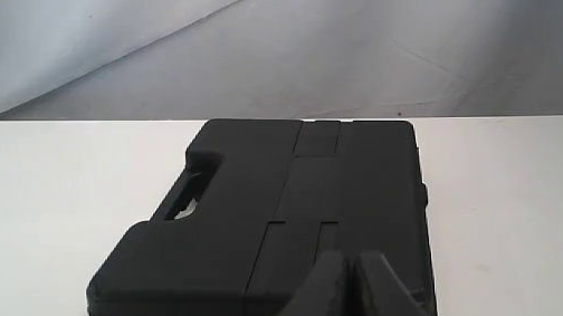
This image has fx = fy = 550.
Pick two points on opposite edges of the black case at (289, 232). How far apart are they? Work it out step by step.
Real size ~ 21.7 cm
Opposite edges: (115, 247), (425, 221)
Apparent size = sqrt((425 - 115)**2 + (247 - 221)**2) = 311 px
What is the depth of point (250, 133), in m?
0.53
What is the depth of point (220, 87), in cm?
98.5
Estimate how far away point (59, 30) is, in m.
0.92
